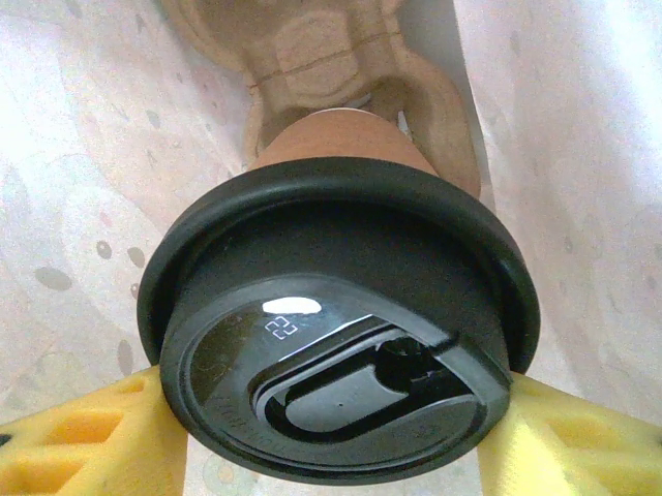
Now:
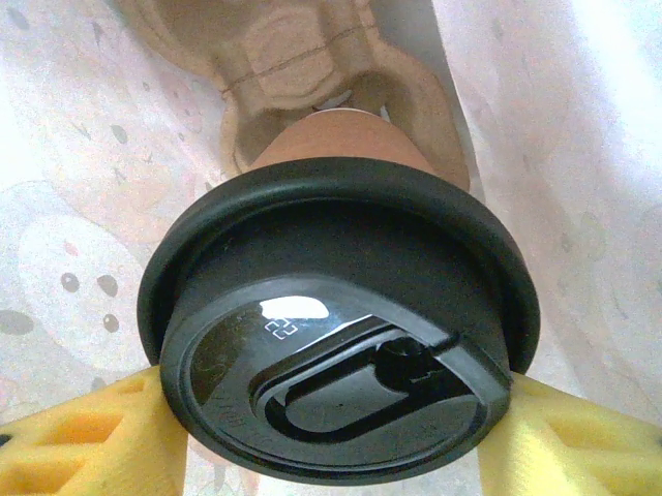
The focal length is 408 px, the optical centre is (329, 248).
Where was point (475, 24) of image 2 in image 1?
[494, 35]
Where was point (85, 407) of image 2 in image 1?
on the gripper
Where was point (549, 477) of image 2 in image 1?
on the gripper
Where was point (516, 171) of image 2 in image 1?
[525, 176]
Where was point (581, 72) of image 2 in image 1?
[591, 84]
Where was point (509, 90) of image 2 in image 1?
[522, 99]
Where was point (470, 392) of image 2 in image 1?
on the gripper
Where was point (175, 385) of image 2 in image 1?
on the gripper
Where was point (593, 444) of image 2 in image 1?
on the gripper
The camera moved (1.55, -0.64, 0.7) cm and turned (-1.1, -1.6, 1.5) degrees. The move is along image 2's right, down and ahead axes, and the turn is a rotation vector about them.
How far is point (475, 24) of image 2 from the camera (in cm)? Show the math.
Match in image 1: (494, 35)
Lens distortion: small
Without the rotation = (494, 35) rotated by (1.1, 1.6, -1.5) degrees = (503, 18)
Disparity in x = 503 − 475 = 28 px
Pixels from centre = 503 − 329 = 174 px
Depth = (focal length × move right − pixels from centre × move ahead) / disparity = (408 × 1.55 − 174 × 0.7) / 28 = (632.4 − 121.8) / 28 = 510.6 / 28 = 18.2 cm
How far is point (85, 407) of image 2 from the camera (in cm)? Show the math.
Match in image 1: it moves with the camera, so can't triangulate
Depth ≈ 7.3 cm
